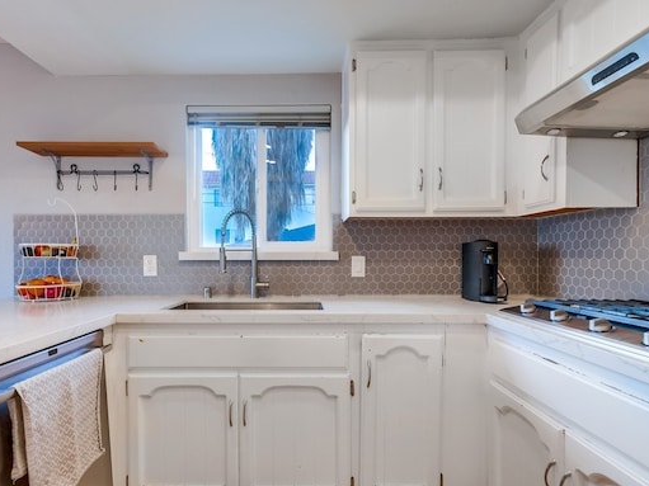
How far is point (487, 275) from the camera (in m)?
1.750
